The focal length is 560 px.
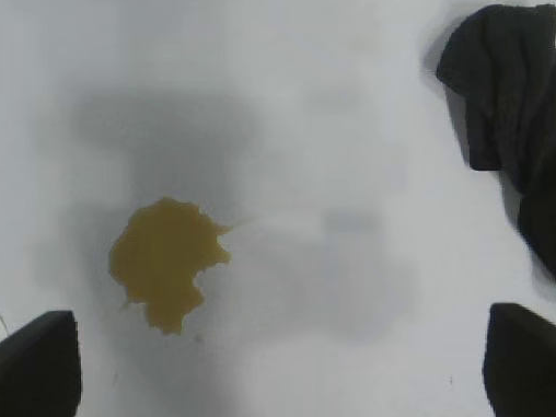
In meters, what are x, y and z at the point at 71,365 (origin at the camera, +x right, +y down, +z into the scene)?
(-0.043, 0.032, 0.116)

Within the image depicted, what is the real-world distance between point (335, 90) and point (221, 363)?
5.46 inches

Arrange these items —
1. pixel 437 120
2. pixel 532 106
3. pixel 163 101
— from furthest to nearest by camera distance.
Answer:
pixel 163 101 > pixel 437 120 > pixel 532 106

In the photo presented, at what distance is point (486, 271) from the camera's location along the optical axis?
0.767ft

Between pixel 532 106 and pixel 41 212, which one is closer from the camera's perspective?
pixel 532 106

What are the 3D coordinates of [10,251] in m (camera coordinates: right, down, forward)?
(-0.146, 0.023, 0.307)

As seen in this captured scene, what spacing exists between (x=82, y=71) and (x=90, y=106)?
0.020 meters

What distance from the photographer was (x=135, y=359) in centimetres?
27.9

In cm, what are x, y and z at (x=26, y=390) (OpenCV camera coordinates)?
(-4.4, 3.2, 9.8)

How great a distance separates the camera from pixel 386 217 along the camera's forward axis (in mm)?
247

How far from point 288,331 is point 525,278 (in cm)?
10.3

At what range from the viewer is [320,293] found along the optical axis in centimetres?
25.4

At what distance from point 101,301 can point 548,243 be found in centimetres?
20.9

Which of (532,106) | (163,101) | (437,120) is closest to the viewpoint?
(532,106)

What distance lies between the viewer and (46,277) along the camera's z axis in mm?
299

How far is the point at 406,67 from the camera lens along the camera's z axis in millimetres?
250

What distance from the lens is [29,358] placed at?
9.9cm

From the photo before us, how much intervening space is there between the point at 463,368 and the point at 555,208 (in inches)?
2.96

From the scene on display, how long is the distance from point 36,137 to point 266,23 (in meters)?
0.141

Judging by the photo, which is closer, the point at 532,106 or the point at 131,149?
the point at 532,106

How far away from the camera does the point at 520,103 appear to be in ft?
0.684

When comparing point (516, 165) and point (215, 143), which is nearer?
point (516, 165)

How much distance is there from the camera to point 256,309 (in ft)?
0.861
